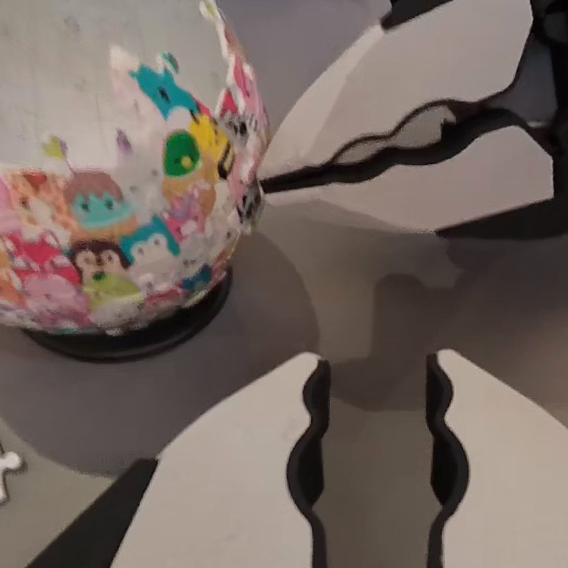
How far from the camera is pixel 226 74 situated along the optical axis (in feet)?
0.622

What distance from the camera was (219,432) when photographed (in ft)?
0.328

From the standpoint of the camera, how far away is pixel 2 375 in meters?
0.245

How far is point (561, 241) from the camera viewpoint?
0.293 metres

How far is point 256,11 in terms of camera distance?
1.313ft

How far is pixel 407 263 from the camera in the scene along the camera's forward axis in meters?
0.282

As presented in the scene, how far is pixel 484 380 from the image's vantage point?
0.107 m

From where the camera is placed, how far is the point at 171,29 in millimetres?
181
